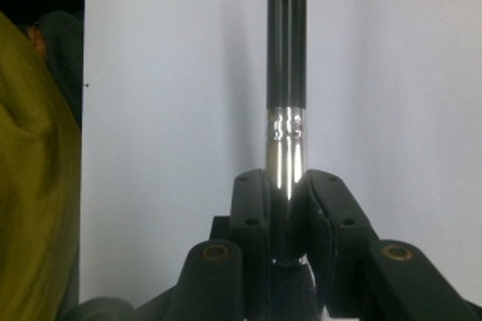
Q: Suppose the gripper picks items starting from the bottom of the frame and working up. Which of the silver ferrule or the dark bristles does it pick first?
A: the dark bristles
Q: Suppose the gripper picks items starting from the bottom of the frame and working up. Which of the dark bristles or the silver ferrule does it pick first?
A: the dark bristles
